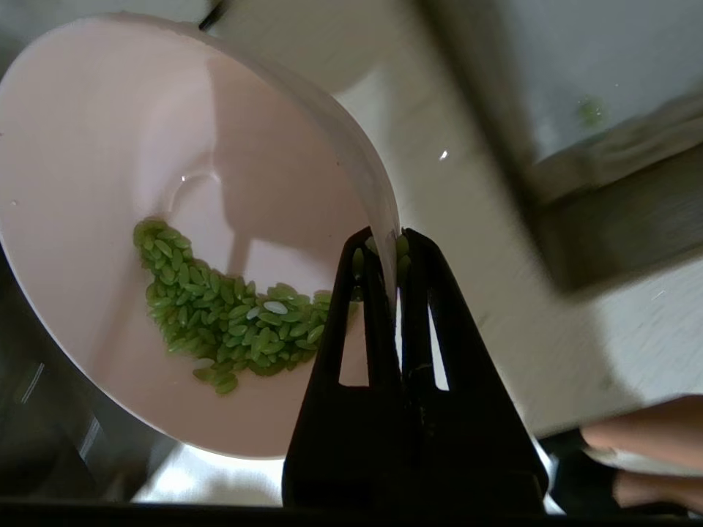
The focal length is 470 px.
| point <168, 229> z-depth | 183 mm |
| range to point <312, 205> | 164 mm |
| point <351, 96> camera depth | 337 mm |
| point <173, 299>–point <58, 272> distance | 40 mm |
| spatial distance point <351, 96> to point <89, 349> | 244 mm |
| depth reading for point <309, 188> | 163 mm |
